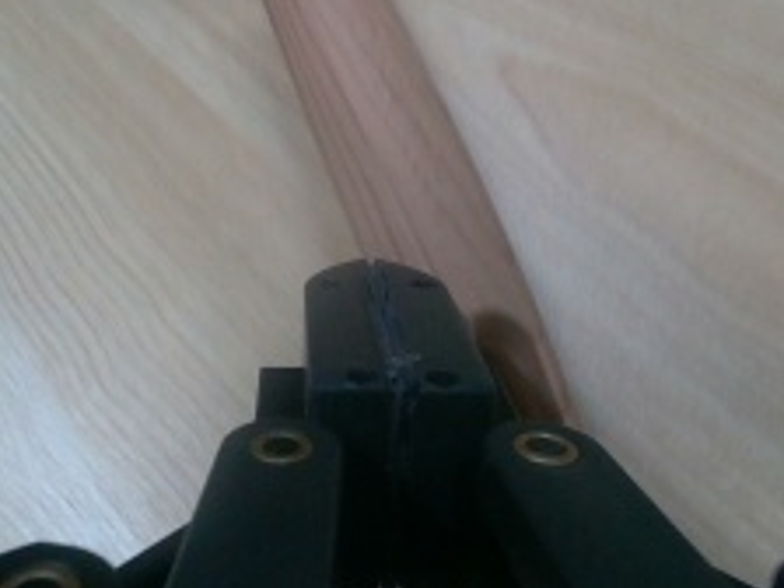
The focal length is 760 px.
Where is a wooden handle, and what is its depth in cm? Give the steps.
Pixel: (393, 138)
Edges: (337, 186), (455, 131)
Size in the image = √((455 - 337)² + (186 - 131)²) = 130 px
True size ≈ 2.2 cm
Distance from the camera = focal length × true size / size in the image = 760 × 2.2 / 130 = 12.9 cm
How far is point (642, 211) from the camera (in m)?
0.13
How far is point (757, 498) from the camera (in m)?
0.10
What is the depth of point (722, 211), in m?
0.12
